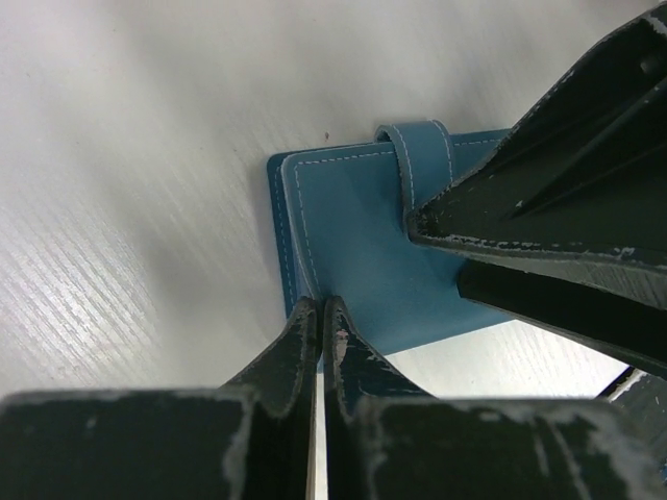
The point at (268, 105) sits 0.151 m from the camera.
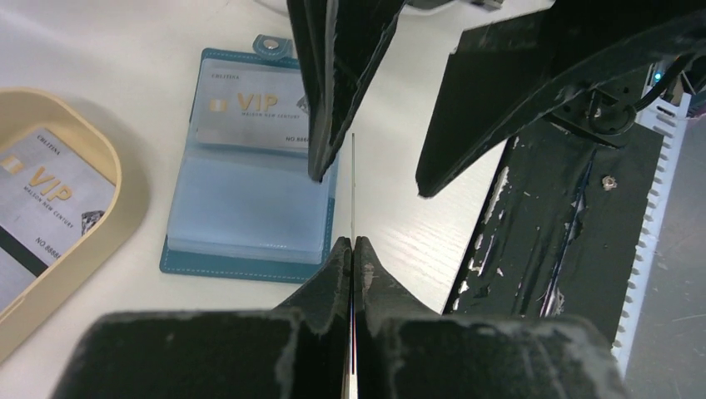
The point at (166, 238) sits 0.223 m from the camera.
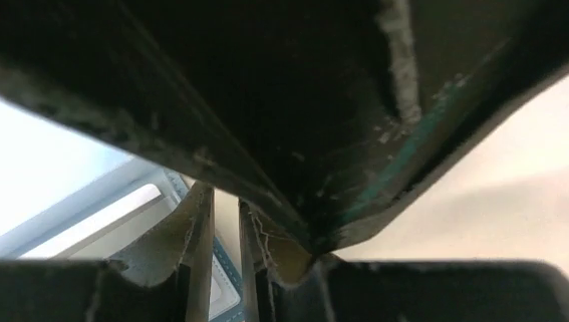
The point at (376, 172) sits 0.066 m from the camera.
